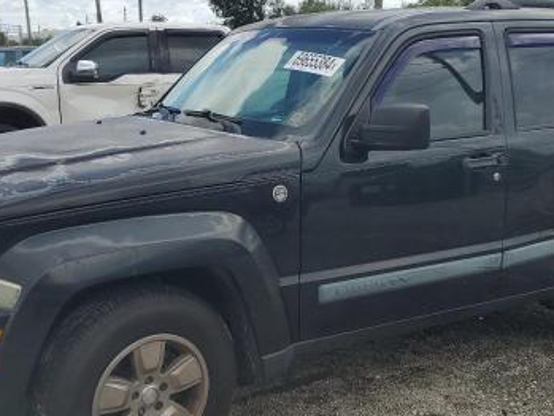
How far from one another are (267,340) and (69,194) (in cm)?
98

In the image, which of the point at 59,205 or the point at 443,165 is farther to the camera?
the point at 443,165

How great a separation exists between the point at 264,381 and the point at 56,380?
0.89m

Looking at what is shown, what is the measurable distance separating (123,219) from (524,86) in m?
2.18

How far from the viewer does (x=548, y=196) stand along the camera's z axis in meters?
3.93

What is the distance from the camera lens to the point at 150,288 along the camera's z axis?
291 cm

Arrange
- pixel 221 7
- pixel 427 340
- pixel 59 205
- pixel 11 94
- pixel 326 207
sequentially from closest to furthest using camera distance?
1. pixel 59 205
2. pixel 326 207
3. pixel 427 340
4. pixel 11 94
5. pixel 221 7

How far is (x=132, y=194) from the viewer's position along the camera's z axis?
9.38 ft

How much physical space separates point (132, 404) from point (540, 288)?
2.26m

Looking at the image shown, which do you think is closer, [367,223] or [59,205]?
[59,205]

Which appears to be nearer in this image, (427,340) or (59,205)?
(59,205)

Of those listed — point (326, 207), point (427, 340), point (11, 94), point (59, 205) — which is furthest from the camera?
point (11, 94)

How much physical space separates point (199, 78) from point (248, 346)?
67.5 inches

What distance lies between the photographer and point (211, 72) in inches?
166

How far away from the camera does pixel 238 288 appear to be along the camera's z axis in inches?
120

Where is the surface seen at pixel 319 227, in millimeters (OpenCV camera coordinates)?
(179, 83, 3242)

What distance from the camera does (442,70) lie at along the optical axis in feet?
12.0

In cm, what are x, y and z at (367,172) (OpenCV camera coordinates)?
(39, -15, 334)

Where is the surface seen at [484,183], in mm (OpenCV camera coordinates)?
(989, -117, 3676)

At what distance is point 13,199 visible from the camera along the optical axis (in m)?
2.72

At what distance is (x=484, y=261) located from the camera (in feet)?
12.3

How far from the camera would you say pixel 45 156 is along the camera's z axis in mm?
3186

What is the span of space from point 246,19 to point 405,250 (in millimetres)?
28099
